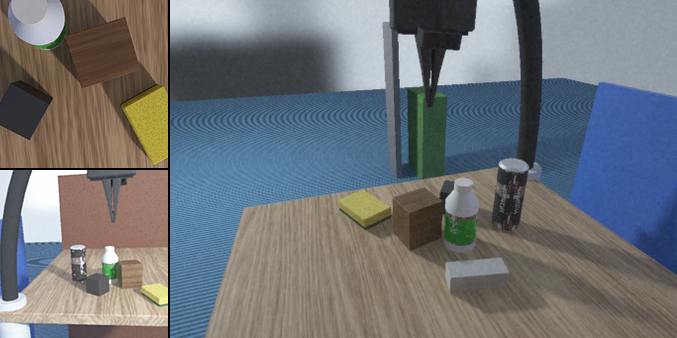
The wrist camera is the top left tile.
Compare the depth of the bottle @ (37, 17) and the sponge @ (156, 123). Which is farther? The sponge, it's more distant.
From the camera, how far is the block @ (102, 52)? It's about 24.5 centimeters away.
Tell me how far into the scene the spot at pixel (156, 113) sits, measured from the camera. I'd say 31.1 centimeters.
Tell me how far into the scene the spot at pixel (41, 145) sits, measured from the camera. 33.2 centimeters.
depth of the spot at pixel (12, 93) 27.1 centimeters, roughly.
